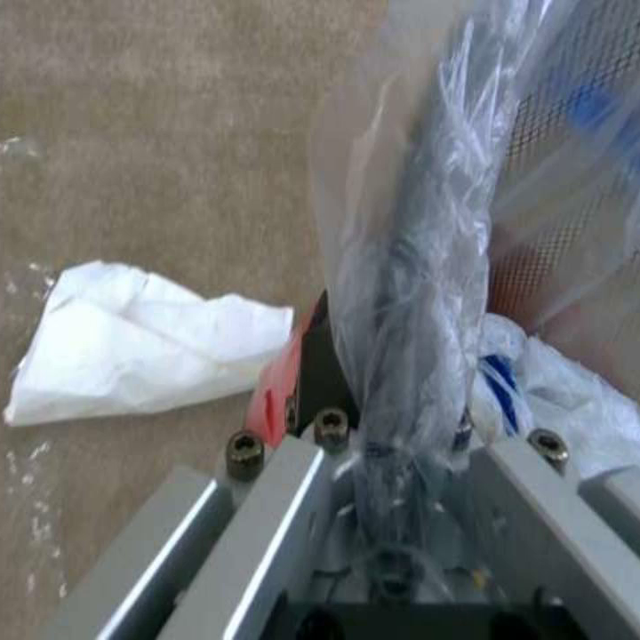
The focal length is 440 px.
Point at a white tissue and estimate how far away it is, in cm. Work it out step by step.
Position in the image: (127, 340)
Edges: (30, 346), (292, 320)
Span in pixels = sqrt((292 - 30)^2 + (346 - 320)^2) = 263 px
True span ≈ 24.5 cm
Depth = focal length * true span / span in pixels = 440 * 24.5 / 263 = 41.0 cm
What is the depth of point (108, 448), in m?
0.433
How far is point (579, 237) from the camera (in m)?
0.200
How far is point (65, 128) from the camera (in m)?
0.489
